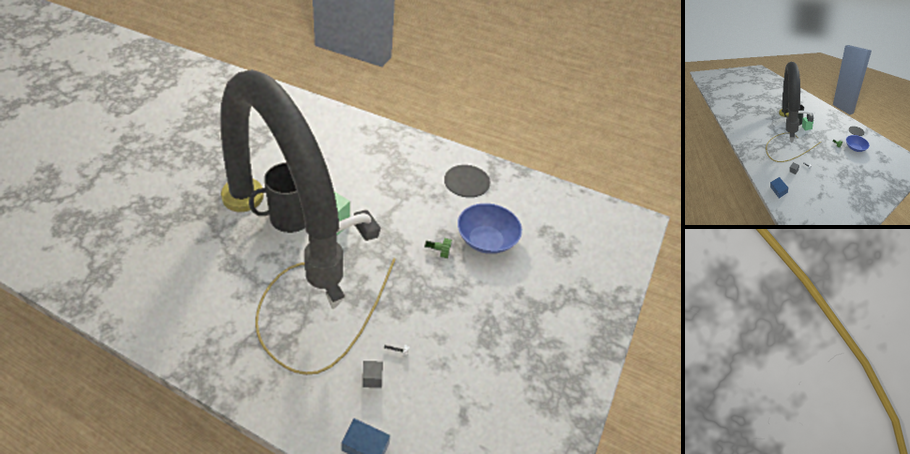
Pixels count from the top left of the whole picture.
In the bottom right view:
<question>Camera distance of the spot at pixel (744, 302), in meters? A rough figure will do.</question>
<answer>0.17m</answer>
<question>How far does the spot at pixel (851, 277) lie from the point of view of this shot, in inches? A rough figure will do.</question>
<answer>7in</answer>
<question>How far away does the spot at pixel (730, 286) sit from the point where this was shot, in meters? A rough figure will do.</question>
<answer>0.17m</answer>
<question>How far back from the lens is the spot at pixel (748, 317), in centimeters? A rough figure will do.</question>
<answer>18cm</answer>
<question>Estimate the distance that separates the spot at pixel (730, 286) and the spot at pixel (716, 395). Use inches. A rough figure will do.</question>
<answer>3in</answer>
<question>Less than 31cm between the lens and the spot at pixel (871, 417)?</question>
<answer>yes</answer>
